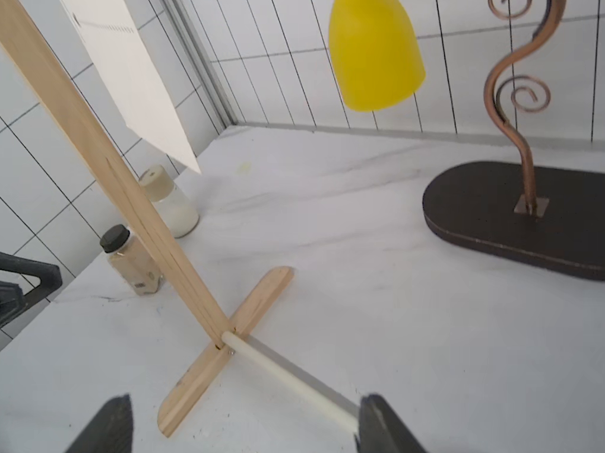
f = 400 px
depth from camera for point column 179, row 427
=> About 0.434 metres
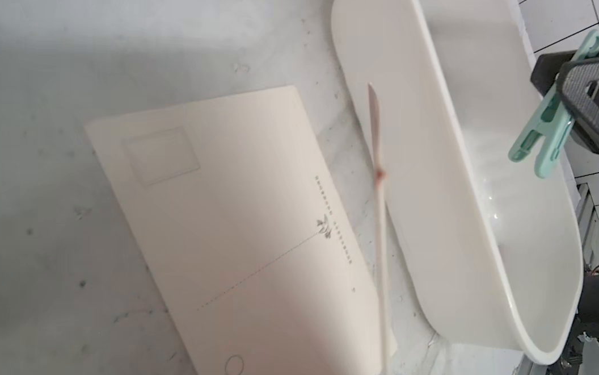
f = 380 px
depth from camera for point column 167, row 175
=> About 0.147 metres
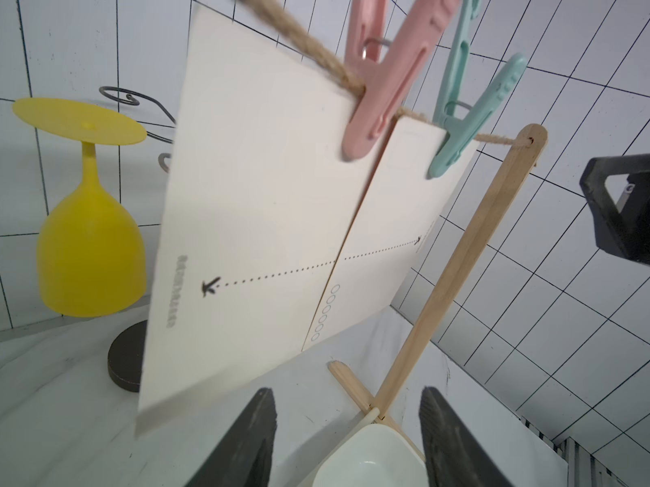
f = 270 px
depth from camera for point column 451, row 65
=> About 0.132 metres
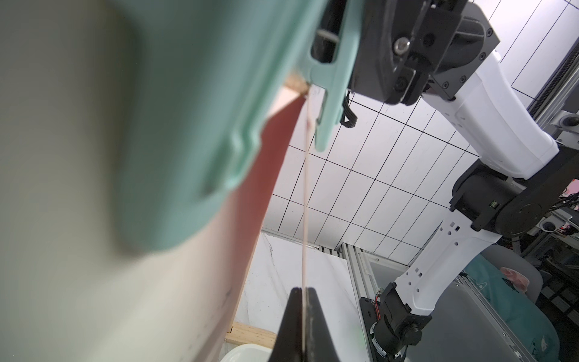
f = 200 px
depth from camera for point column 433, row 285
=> About 0.373 metres
